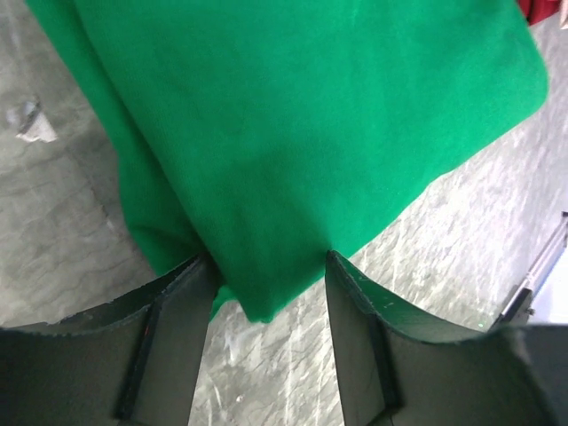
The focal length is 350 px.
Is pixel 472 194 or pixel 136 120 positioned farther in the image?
pixel 472 194

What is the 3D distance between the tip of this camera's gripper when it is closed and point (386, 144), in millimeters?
73

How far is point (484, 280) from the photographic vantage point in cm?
39.7

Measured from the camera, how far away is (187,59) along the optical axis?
0.114 metres

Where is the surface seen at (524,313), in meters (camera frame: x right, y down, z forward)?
(0.367, 0.149, 0.520)

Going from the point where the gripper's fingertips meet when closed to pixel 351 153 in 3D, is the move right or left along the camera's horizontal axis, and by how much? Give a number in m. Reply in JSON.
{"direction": "right", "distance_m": 0.036}

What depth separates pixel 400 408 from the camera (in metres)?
0.062

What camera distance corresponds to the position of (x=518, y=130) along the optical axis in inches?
14.10

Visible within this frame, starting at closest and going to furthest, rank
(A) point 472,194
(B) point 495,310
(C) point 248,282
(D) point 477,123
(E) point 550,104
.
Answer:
(C) point 248,282 → (D) point 477,123 → (A) point 472,194 → (E) point 550,104 → (B) point 495,310

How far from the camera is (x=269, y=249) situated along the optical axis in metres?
0.138

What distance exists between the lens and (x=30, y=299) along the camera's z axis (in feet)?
0.375

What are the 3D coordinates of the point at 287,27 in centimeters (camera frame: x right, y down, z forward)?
(0.2, -6.9, 12.6)

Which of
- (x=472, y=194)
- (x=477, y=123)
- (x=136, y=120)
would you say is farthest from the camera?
(x=472, y=194)

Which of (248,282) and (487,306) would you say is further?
(487,306)

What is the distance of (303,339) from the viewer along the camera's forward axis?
0.691 feet

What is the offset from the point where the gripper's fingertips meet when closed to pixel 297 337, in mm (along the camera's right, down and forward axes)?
(15, 55, 57)

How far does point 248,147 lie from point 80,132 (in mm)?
56

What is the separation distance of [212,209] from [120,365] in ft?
0.224

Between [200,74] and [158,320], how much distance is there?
80 millimetres

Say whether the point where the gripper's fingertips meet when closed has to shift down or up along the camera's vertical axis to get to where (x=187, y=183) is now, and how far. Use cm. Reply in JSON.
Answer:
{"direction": "up", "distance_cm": 2.9}

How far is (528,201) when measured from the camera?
1.435 feet

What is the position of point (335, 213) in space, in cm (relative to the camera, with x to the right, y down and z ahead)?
(2.3, -0.1, 14.9)

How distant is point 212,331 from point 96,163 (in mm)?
92

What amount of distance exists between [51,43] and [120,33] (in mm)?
20

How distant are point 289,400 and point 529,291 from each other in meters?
0.472

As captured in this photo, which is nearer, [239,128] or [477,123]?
[239,128]

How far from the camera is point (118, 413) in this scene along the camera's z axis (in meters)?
0.071
